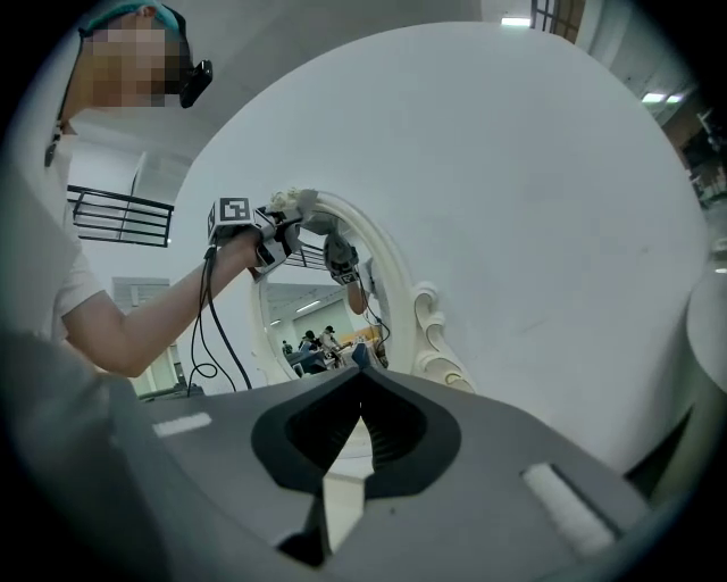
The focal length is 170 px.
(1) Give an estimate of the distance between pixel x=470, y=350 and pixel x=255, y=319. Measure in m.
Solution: 0.648m
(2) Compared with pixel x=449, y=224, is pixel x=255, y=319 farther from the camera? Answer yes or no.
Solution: Yes
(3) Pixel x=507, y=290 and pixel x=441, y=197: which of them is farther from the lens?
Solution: Pixel x=441, y=197
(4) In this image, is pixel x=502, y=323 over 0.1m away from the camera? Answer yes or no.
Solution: Yes
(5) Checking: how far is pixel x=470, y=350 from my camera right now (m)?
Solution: 0.314m
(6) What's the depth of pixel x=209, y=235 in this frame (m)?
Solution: 0.236m
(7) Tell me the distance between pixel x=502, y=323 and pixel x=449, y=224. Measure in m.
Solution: 0.232m
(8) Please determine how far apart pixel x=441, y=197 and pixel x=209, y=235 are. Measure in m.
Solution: 0.460m
